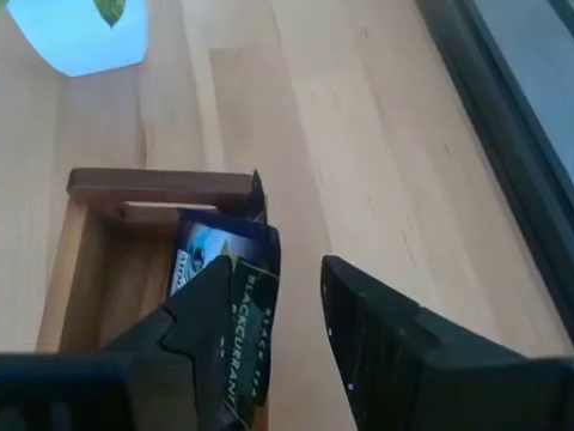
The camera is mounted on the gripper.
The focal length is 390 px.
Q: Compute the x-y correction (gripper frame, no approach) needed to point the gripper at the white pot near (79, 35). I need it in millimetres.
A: 92 mm left / 72 mm up.
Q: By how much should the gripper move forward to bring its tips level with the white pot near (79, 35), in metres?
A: About 0.130 m.
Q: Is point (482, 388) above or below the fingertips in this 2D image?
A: Below.
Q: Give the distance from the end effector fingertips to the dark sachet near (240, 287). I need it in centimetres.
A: About 0.9 cm.
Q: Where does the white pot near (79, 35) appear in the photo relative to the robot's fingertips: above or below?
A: Above.
